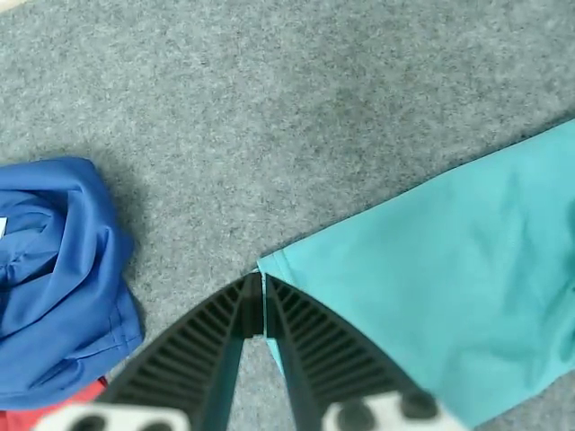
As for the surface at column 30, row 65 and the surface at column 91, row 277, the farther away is the surface at column 30, row 65.
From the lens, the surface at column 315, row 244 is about 26.7 cm away.
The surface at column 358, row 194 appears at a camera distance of 26.8 cm.
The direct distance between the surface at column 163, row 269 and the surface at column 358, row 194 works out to 14.2 cm.
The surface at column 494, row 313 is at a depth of 25.0 cm.
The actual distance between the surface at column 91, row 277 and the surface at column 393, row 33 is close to 24.8 cm.
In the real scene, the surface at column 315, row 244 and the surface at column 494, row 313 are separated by 11.7 cm, point to point.
